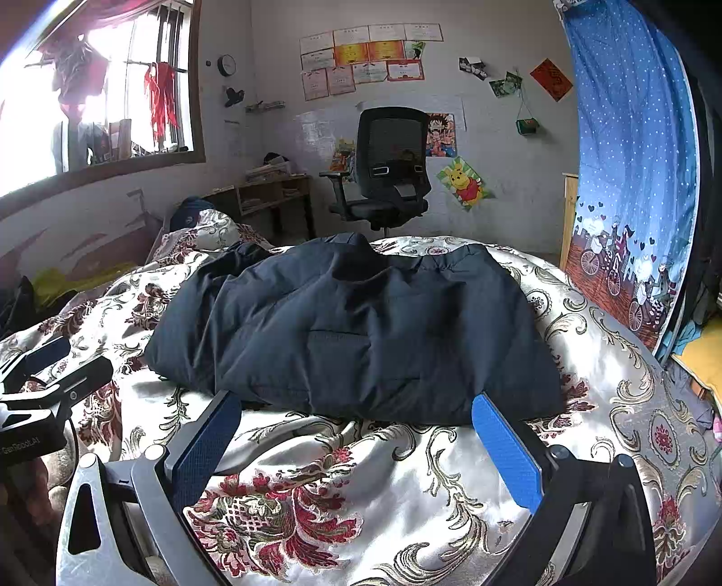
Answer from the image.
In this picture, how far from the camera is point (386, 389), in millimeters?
251 mm, roughly.
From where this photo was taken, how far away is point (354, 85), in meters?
It's 1.615 m away.
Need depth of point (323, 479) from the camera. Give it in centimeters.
20.6 cm or so.
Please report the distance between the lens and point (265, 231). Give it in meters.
Approximately 2.092 m.
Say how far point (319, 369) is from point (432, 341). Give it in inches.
That's roughly 4.5 in.
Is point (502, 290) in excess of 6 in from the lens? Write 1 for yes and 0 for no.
1
